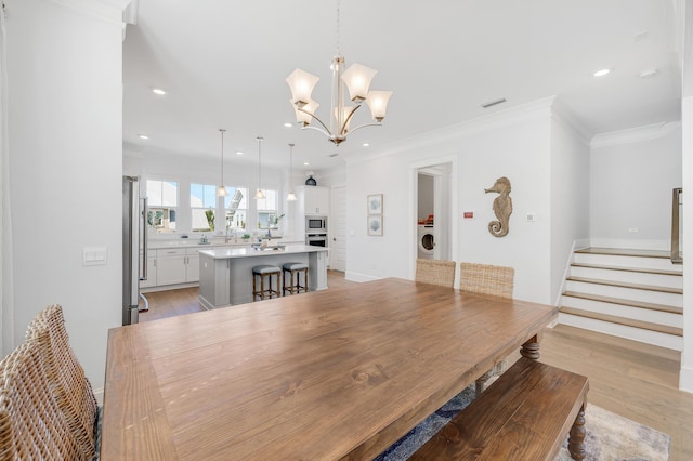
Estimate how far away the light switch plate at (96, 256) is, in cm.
197.8
